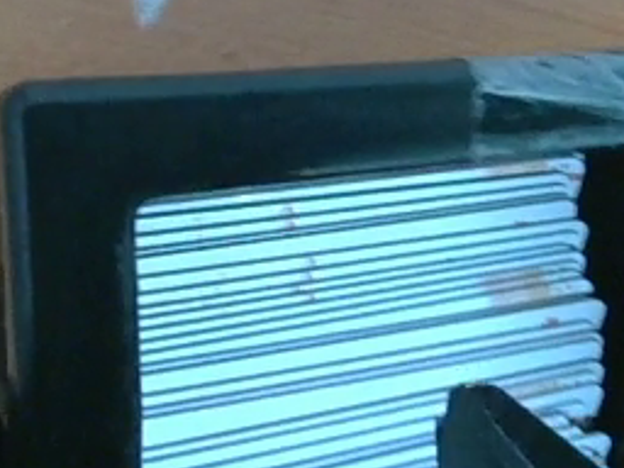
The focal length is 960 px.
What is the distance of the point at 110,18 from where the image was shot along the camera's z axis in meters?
0.151

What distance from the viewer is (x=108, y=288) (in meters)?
0.085

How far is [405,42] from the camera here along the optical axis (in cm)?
17.7

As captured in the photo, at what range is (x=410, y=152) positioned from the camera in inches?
3.76

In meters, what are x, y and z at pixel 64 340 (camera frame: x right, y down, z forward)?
(-0.022, 0.009, 0.084)

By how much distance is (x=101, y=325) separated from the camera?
3.35 inches

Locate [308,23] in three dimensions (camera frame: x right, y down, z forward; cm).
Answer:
(-0.1, -3.7, 16.7)

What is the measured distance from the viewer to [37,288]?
8.1 centimetres

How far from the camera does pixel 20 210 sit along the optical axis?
0.079 metres

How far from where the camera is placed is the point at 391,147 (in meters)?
0.095

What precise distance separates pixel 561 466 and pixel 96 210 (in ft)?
0.140

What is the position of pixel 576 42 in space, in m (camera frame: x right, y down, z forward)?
(0.053, -0.039, 0.195)

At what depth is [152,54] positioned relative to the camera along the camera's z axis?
0.510ft
